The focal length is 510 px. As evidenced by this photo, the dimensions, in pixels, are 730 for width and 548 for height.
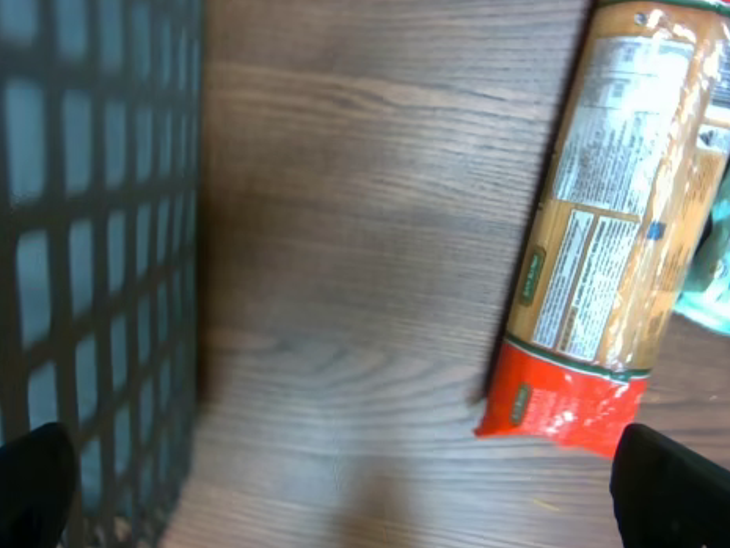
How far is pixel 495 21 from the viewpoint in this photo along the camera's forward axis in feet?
0.91

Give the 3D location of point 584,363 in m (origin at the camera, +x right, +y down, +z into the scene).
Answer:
(0.114, 0.047, 0.273)

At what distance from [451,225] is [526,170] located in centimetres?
5.2

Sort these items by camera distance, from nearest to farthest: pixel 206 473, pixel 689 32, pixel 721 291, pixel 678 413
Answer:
1. pixel 689 32
2. pixel 721 291
3. pixel 678 413
4. pixel 206 473

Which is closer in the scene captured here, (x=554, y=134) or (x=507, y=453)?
(x=554, y=134)

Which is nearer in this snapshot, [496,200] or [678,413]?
[496,200]

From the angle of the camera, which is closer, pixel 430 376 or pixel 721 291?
pixel 721 291

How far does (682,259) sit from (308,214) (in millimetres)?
203

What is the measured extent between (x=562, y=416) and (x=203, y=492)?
0.25 meters

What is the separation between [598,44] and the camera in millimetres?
259

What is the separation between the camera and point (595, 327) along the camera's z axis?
0.886 feet

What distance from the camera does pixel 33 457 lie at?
0.264 ft

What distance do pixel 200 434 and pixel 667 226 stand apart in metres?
0.31

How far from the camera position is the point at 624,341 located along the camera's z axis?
0.893ft

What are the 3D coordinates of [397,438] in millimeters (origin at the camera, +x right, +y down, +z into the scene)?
(21, 109, 338)

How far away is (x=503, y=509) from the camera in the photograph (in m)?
0.35

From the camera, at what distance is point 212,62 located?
0.29 m

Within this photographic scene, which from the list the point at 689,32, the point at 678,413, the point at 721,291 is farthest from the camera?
the point at 678,413

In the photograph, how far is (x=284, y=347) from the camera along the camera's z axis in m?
0.33

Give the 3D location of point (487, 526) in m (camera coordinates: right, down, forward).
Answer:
(0.083, 0.172, 0.351)

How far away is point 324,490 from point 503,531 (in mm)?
124

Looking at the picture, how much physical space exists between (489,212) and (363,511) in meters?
0.22

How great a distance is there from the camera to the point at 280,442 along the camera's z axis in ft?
1.13
